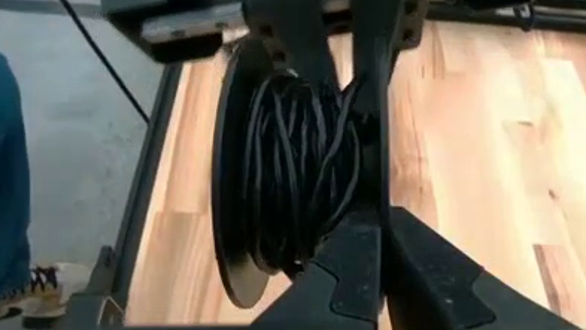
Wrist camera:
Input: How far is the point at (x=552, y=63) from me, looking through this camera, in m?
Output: About 0.598 meters from the camera.
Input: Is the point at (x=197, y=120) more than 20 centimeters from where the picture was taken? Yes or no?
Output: yes
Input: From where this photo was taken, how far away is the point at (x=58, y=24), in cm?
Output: Somewhere near 168.0 centimeters.
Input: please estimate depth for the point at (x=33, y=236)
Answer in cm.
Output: Estimated at 125.5 centimeters.
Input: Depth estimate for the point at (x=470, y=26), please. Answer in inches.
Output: Roughly 24.9 inches.
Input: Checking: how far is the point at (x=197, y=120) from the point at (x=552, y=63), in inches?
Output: Looks like 17.9 inches.
